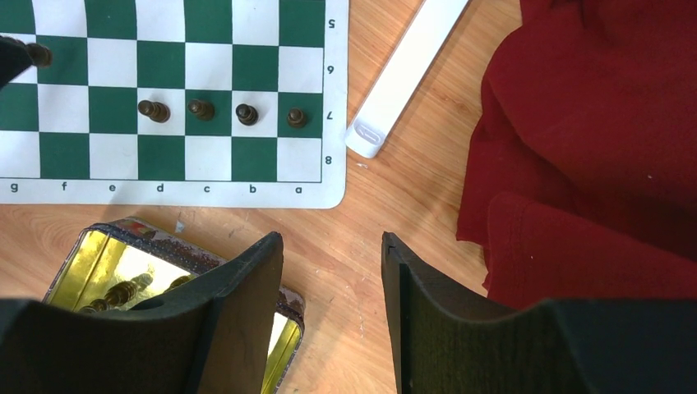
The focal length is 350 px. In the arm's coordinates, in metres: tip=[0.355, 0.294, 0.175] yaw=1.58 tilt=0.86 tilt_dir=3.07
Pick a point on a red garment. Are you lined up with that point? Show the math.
Red garment: at (557, 238)
Going straight down, the gripper lands at: (321, 216)
Gap right in the image ≈ 0.099 m
Gap up in the image ≈ 0.001 m
Image right, in the arm's axes = (cos(yaw), sin(yaw)) = (cos(1.58), sin(1.58)) = (-0.009, 1.000)
Image up, in the arm's axes = (-sin(yaw), cos(yaw)) = (-1.000, -0.009)
Move = gap right × image right + gap up × image up = 0.099 × (-0.009, 1.000) + 0.001 × (-1.000, -0.009) = (-0.002, 0.099) m
New position = tip + move = (0.355, 0.294) + (-0.002, 0.099) = (0.353, 0.393) m
Length of the move = √((-0.002)² + 0.099²) = 0.099 m
Lined up (within 0.02 m)? 0.099 ≥ 0.02, so no
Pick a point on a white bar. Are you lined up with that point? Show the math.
White bar: at (371, 133)
Going straight down, the gripper lands at: (321, 216)
Gap right in the image ≈ 0.038 m
Gap up in the image ≈ 0.067 m
Image right, in the arm's axes = (cos(yaw), sin(yaw)) = (cos(1.58), sin(1.58)) = (-0.009, 1.000)
Image up, in the arm's axes = (-sin(yaw), cos(yaw)) = (-1.000, -0.009)
Move = gap right × image right + gap up × image up = 0.038 × (-0.009, 1.000) + 0.067 × (-1.000, -0.009) = (-0.067, 0.037) m
New position = tip + move = (0.355, 0.294) + (-0.067, 0.037) = (0.288, 0.331) m
Length of the move = √((-0.067)² + 0.037²) = 0.077 m
Lined up (within 0.02 m)? 0.077 ≥ 0.02, so no
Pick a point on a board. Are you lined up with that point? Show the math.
Board: at (226, 52)
Going straight down, the gripper lands at: (321, 216)
Gap right in the image ≈ -0.077 m
Gap up in the image ≈ 0.133 m
Image right, in the arm's axes = (cos(yaw), sin(yaw)) = (cos(1.58), sin(1.58)) = (-0.009, 1.000)
Image up, in the arm's axes = (-sin(yaw), cos(yaw)) = (-1.000, -0.009)
Move = gap right × image right + gap up × image up = -0.077 × (-0.009, 1.000) + 0.133 × (-1.000, -0.009) = (-0.132, -0.078) m
New position = tip + move = (0.355, 0.294) + (-0.132, -0.078) = (0.223, 0.216) m
Length of the move = √((-0.132)² + (-0.078)²) = 0.153 m
Lined up (within 0.02 m)? 0.153 ≥ 0.02, so no
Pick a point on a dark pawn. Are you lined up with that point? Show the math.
Dark pawn: at (199, 107)
Going straight down, the gripper lands at: (321, 216)
Gap right in the image ≈ -0.091 m
Gap up in the image ≈ 0.084 m
Image right, in the arm's axes = (cos(yaw), sin(yaw)) = (cos(1.58), sin(1.58)) = (-0.009, 1.000)
Image up, in the arm's axes = (-sin(yaw), cos(yaw)) = (-1.000, -0.009)
Move = gap right × image right + gap up × image up = -0.091 × (-0.009, 1.000) + 0.084 × (-1.000, -0.009) = (-0.083, -0.092) m
New position = tip + move = (0.355, 0.294) + (-0.083, -0.092) = (0.272, 0.202) m
Length of the move = √((-0.083)² + (-0.092)²) = 0.124 m
Lined up (within 0.02 m)? 0.124 ≥ 0.02, so no
